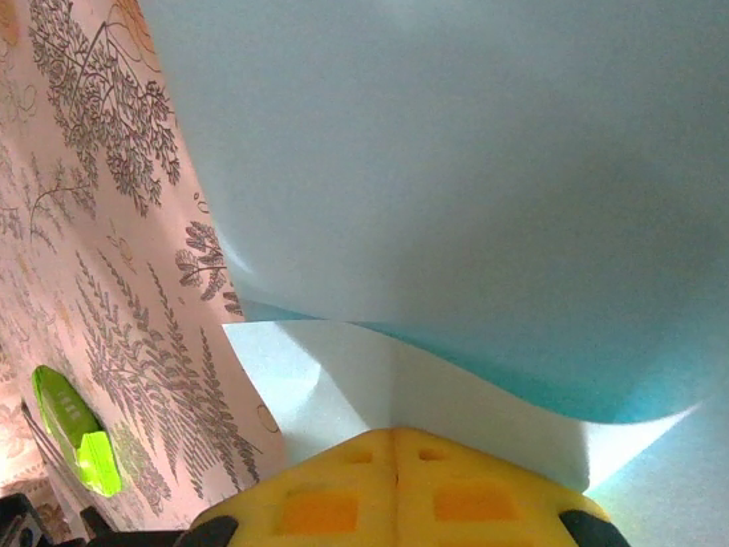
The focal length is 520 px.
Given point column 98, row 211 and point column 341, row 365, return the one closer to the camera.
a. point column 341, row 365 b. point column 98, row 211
a
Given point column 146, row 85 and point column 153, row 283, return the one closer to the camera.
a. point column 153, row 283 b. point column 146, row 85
b
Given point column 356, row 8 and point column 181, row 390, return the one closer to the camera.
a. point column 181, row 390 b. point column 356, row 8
b
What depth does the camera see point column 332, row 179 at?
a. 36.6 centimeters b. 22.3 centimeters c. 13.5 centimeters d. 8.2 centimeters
d
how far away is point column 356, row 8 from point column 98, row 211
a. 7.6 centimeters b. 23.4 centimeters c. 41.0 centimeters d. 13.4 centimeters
d
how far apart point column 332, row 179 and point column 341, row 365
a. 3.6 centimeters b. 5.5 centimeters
a
